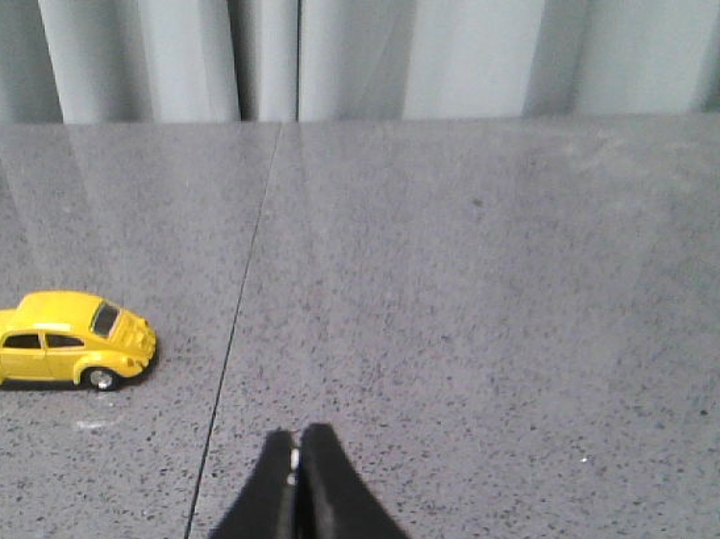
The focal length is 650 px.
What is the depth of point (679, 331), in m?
0.364
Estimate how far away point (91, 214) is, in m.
0.506
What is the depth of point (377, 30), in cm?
64.1
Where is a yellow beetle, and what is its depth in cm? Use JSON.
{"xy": [63, 335], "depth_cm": 32.9}
